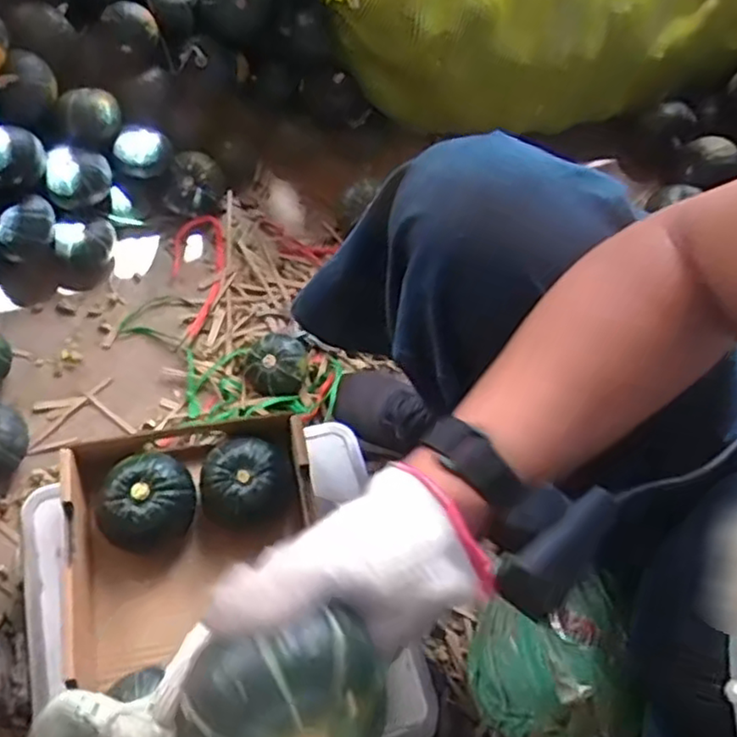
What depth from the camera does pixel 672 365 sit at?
0.365 metres

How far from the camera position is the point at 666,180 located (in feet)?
3.425

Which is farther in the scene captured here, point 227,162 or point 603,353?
point 227,162

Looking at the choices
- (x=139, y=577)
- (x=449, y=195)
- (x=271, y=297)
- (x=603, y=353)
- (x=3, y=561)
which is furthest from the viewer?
(x=271, y=297)

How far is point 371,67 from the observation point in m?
0.890

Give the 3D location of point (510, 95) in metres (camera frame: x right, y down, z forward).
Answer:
(0.196, -0.385, 0.962)

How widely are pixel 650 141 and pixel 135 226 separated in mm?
778

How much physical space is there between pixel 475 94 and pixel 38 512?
762 mm

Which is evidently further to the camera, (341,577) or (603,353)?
(603,353)

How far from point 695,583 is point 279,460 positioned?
341mm

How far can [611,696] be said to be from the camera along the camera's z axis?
20.42 inches

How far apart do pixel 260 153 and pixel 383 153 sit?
0.181 meters

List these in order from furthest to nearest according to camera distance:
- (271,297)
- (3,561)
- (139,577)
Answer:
(271,297)
(3,561)
(139,577)

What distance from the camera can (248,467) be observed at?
606 millimetres

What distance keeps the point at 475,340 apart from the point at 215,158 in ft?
1.916

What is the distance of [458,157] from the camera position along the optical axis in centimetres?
41.1

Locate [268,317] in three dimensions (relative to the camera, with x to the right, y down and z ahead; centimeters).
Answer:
(-12.9, -6.5, 84.9)

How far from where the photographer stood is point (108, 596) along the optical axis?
59.4cm

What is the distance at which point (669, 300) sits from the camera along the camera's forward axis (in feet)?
1.136

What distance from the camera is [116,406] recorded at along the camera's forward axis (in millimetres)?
766

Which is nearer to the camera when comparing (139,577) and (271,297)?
(139,577)

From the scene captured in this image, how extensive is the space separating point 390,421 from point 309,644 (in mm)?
472

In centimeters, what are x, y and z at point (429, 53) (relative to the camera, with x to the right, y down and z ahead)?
(7.4, -39.2, 83.6)
